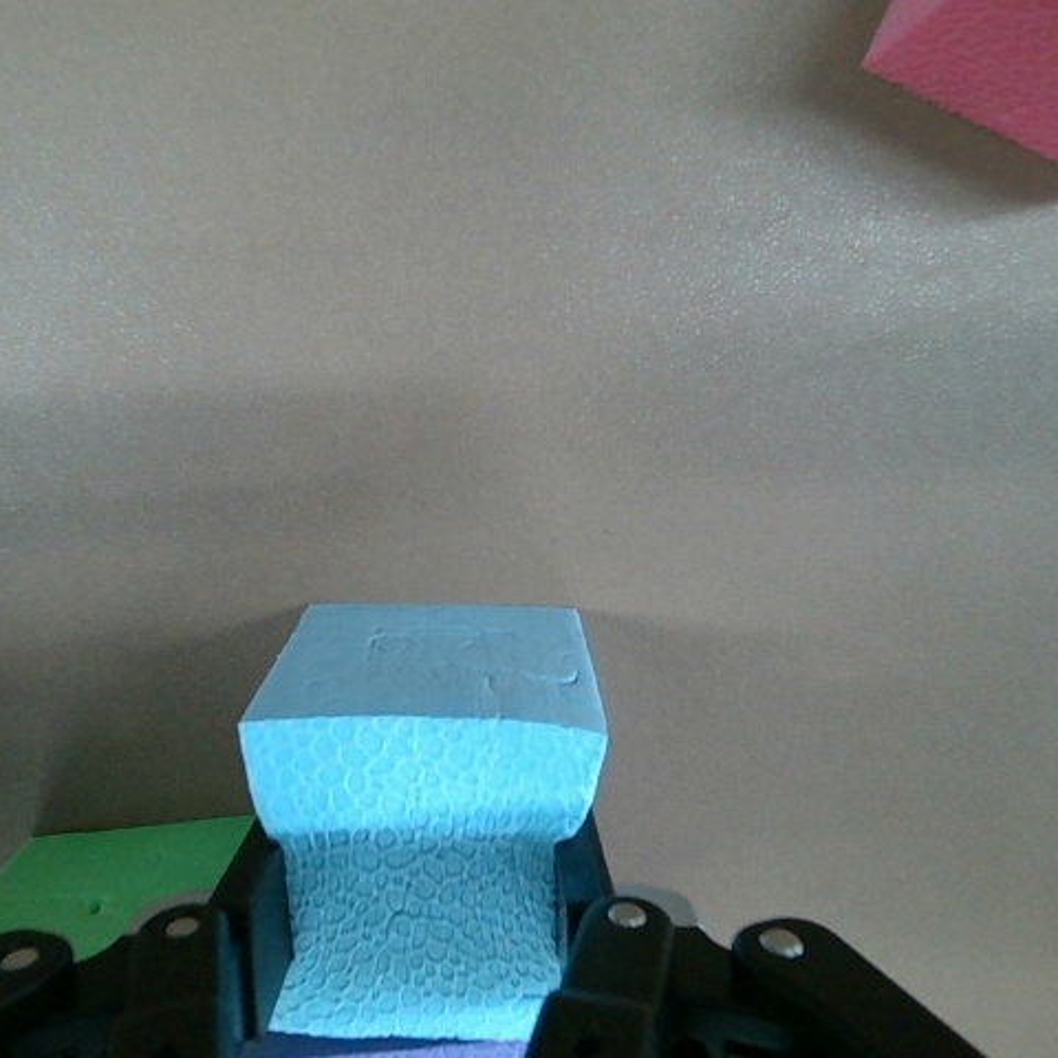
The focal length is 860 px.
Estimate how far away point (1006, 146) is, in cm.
17.1
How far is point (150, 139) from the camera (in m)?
0.171
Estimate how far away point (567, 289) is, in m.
0.177
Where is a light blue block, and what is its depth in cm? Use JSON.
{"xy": [419, 783], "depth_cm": 13.2}
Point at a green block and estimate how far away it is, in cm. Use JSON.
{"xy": [76, 887], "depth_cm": 18.1}
